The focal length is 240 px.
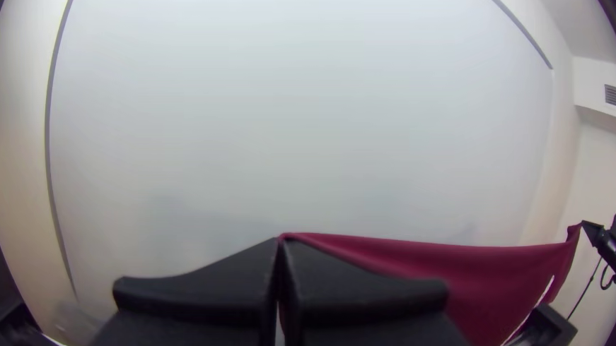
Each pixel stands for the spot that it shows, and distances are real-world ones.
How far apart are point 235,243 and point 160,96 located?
36.8cm

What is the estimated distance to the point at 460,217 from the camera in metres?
0.66

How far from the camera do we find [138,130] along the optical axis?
41.9 cm

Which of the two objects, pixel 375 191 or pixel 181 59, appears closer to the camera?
pixel 181 59

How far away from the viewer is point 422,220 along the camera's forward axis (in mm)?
625

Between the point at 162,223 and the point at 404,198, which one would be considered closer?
the point at 162,223

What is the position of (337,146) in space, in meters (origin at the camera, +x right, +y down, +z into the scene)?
(0.064, -0.056, 0.517)

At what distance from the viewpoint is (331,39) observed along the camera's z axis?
456mm

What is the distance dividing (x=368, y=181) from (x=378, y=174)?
3.2cm

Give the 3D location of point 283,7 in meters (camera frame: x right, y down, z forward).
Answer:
(-0.040, -0.343, 0.418)

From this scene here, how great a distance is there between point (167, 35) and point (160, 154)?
0.845 feet

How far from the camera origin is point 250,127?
0.47 m

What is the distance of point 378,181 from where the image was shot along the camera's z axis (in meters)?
0.56

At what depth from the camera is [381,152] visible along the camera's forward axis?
0.54 m

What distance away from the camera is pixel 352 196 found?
1.823ft

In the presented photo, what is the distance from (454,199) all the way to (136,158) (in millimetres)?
842

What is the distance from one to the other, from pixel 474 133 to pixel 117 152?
935 millimetres

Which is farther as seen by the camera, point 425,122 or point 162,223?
point 425,122

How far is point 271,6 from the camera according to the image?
413 millimetres

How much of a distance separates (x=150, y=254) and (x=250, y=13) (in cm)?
60.6

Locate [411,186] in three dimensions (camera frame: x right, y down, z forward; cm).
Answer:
(26.5, 3.1, 58.6)
